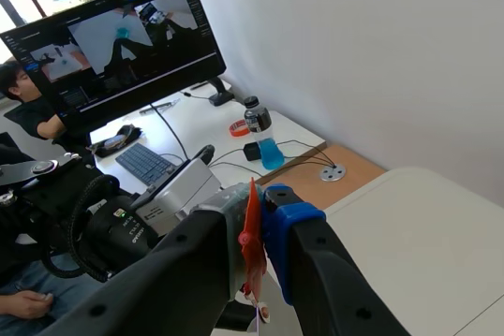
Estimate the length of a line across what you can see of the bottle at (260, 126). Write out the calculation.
Physical size ≈ 23.1 cm
Opposite edges: (249, 96), (277, 168)
Apparent size = √((277 − 249)² + (168 − 96)²) = 77 px
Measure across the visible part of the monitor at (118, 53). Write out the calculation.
Physical size ≈ 60.1 cm
Opposite edges: (36, 85), (207, 20)
Apparent size = √((207 − 36)² + (85 − 20)²) = 183 px
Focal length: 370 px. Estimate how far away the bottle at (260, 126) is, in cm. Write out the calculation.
Depth = focal length × physical size / apparent size = 370 × 23.1 / 77 = 111.0 cm
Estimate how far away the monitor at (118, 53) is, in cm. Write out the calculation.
Depth = focal length × physical size / apparent size = 370 × 60.1 / 183 = 121.5 cm
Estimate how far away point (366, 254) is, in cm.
51.0
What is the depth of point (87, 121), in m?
1.277
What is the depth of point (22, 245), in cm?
28.3
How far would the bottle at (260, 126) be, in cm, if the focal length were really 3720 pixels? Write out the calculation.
Depth = focal length × physical size / apparent size = 3720 × 23.1 / 77 = 1116.0 cm
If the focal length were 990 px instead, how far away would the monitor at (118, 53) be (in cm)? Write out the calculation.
Depth = focal length × physical size / apparent size = 990 × 60.1 / 183 = 325.1 cm
